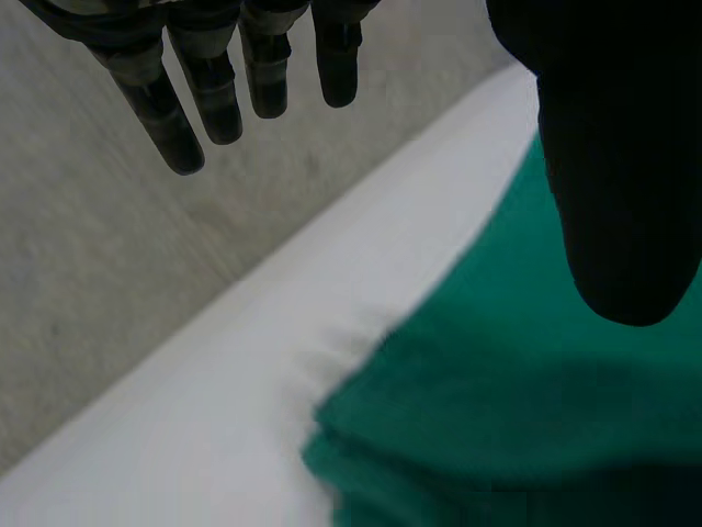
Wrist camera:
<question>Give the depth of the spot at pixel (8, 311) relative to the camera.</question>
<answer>About 50.6 cm.</answer>
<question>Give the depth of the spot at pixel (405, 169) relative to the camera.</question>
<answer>About 65.3 cm.</answer>
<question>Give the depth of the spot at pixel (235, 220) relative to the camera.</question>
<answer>About 63.1 cm.</answer>
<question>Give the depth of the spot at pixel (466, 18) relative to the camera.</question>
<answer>About 83.4 cm.</answer>
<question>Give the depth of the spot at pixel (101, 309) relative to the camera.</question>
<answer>About 55.2 cm.</answer>
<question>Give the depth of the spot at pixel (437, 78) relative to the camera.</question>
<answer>About 80.3 cm.</answer>
